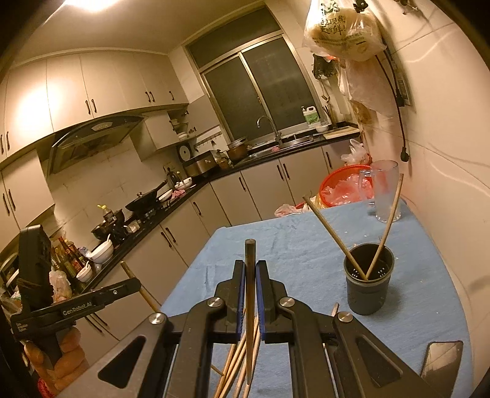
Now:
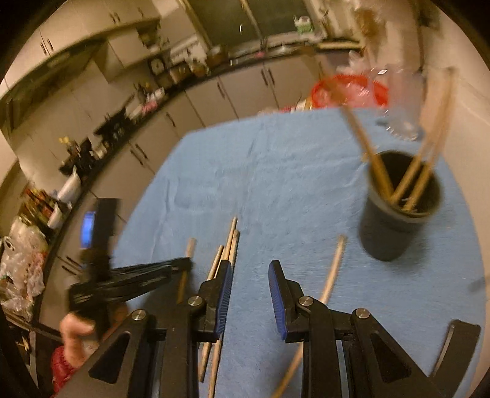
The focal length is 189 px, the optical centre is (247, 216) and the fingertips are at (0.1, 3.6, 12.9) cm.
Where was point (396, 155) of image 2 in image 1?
[369, 245]
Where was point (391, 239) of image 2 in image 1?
[367, 299]
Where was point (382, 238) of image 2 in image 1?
[360, 300]
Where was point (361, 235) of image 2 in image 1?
[349, 301]
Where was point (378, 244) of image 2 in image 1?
[359, 305]
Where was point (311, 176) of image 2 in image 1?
[317, 266]
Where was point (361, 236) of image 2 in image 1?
[349, 302]
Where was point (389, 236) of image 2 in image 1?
[363, 297]
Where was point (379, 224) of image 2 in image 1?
[356, 291]
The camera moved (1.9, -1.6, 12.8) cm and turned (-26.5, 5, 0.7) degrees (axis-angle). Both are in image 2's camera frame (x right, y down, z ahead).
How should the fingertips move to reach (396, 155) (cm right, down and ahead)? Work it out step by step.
In image 1: (369, 245)
Lens distortion: too large to triangulate
Depth by eye ≈ 13.7 cm
Right of the camera ≈ 14.7 cm
Down from the camera ≈ -6.0 cm
Offset = (right, down, depth) - fingertips = (14.7, -6.0, 13.7) - (0.1, 3.6, 12.9) = (14.6, -9.6, 0.8) cm
If I closed now, would that point be between the fingertips? no
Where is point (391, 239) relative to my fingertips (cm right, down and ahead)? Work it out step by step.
In image 1: (367, 299)
Lens distortion: large, but it has little effect on this depth
With the camera's turn undone = (367, 299) rotated by (26.5, -5, -0.7) degrees = (337, 204)
Shift in x = 337 - 391 = -54 px
Pixels from centre = 337 - 247 = 90 px
Depth = (focal length * move right - pixels from centre * move ahead) / shift = (189 * 1.9 - 90 * 12.8) / (-54) = (359.1 - 1152) / (-54) = -792.9 / (-54) = 14.7 cm
Right of the camera ≈ 14.4 cm
Down from the camera ≈ 2.4 cm
Offset = (right, down, depth) - fingertips = (14.4, 2.4, 14.7) - (0.1, 3.6, 12.9) = (14.3, -1.2, 1.8) cm
If I closed now, would that point be between the fingertips? no
